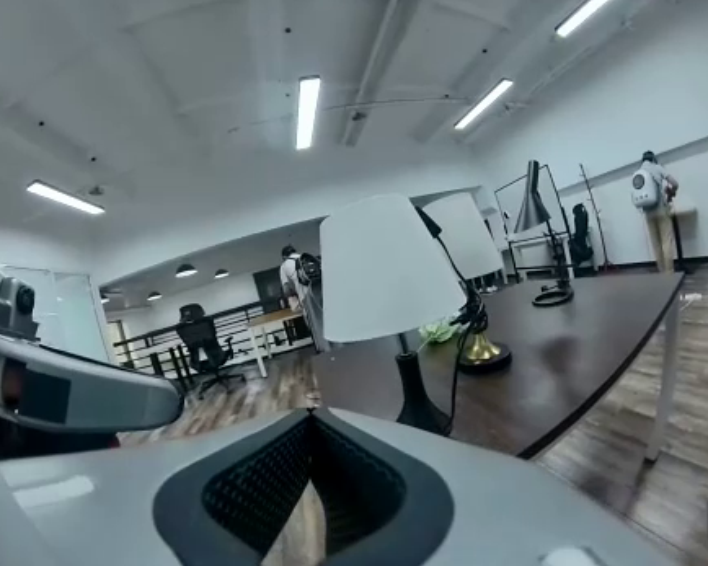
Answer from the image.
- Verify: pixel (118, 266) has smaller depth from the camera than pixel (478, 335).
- No.
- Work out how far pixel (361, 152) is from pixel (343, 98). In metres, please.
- Approximately 1.14 m.
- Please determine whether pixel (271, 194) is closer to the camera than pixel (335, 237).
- No.
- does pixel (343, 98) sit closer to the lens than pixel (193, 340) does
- No.
